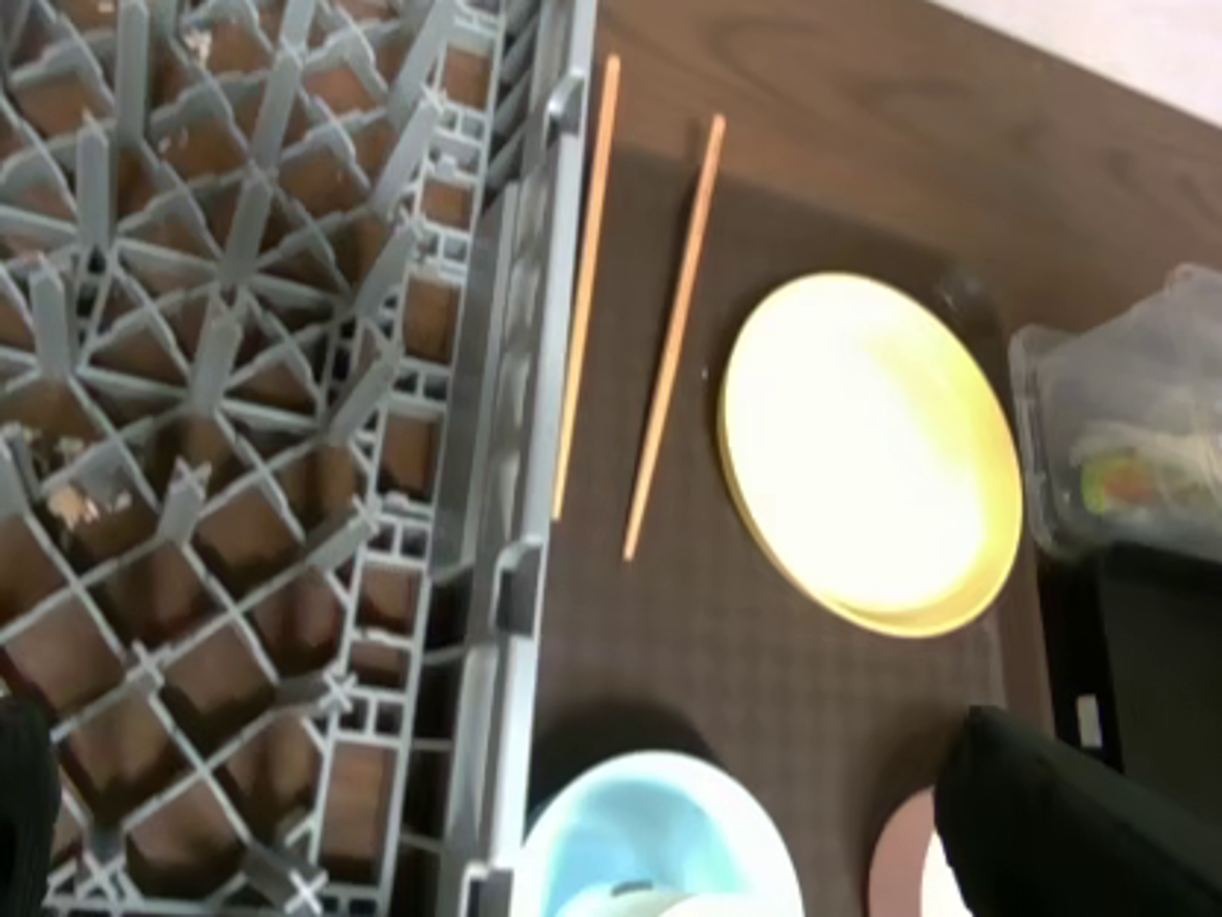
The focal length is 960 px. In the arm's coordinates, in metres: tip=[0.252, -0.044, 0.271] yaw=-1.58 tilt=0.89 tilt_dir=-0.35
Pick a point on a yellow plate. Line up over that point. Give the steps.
Yellow plate: at (862, 430)
Spot straight below the gripper: (197, 765)
Gap right in the picture ≈ 0.312 m
Gap up in the picture ≈ 0.167 m
Picture right, in the arm's axes = (cos(yaw), sin(yaw)) = (cos(-1.58), sin(-1.58)) = (-0.009, -1.000)
Picture up, in the arm's axes = (-sin(yaw), cos(yaw)) = (1.000, -0.009)
Move = gap right × picture right + gap up × picture up = 0.312 × (-0.009, -1.000) + 0.167 × (1.000, -0.009) = (0.164, -0.314) m
Goal = tip + move = (0.252, -0.044) + (0.164, -0.314) = (0.416, -0.358) m
Distance to move = √(0.164² + (-0.314)²) = 0.354 m
Lined up already (within 0.02 m)? 0.354 ≥ 0.02, so no
